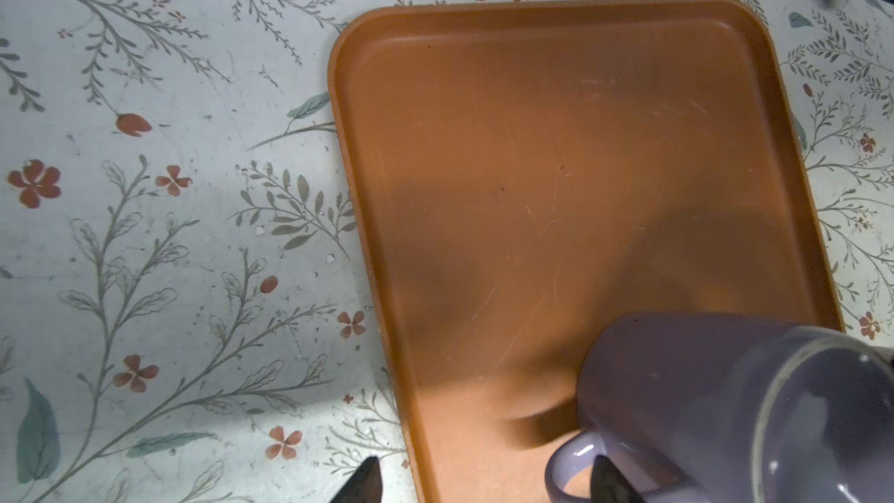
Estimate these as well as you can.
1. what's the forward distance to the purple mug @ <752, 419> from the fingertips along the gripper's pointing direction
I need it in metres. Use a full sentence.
Measured along the approach axis, the fingertips are short of the purple mug @ <752, 419> by 0.01 metres.
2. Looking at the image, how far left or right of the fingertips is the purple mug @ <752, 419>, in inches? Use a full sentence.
The left/right gap between the gripper fingers and the purple mug @ <752, 419> measures 3 inches right.
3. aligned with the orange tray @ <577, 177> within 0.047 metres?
no
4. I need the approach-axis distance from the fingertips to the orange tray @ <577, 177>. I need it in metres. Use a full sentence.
Only counting the approach direction, the orange tray @ <577, 177> is forward of the fingertip plane by 0.13 metres.
